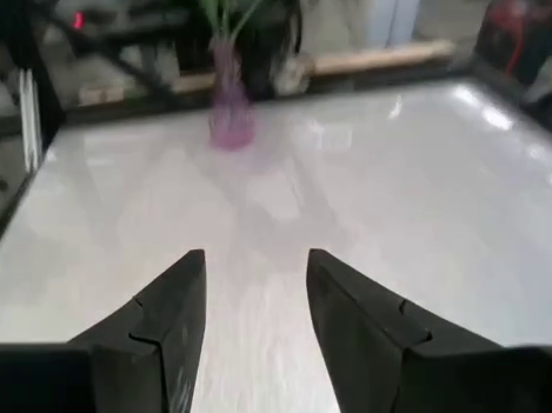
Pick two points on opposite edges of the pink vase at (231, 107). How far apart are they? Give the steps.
True size ≈ 14.7 cm
Opposite edges: (231, 42), (231, 148)
Size in pixels = 148 - 42 = 106 px
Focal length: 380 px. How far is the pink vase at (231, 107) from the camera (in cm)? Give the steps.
Depth = focal length * true size / size in pixels = 380 * 14.7 / 106 = 52.7 cm
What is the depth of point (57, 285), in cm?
41.2
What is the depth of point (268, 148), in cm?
57.7
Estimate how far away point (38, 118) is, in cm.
61.2
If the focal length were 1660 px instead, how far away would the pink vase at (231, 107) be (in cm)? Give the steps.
Depth = focal length * true size / size in pixels = 1660 * 14.7 / 106 = 230.2 cm
